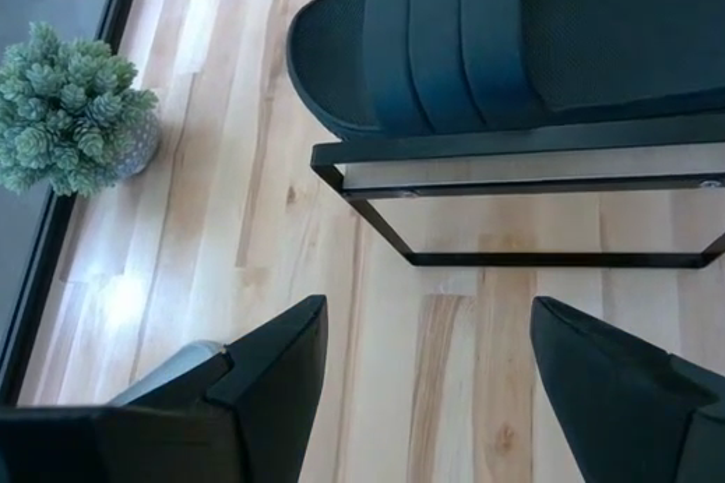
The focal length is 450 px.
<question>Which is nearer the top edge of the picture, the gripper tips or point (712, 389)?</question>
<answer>The gripper tips.</answer>
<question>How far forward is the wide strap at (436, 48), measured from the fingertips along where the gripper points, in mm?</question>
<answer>90</answer>
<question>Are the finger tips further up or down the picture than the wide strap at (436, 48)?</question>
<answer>Down.</answer>
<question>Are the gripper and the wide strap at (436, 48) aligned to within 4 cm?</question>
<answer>No.</answer>
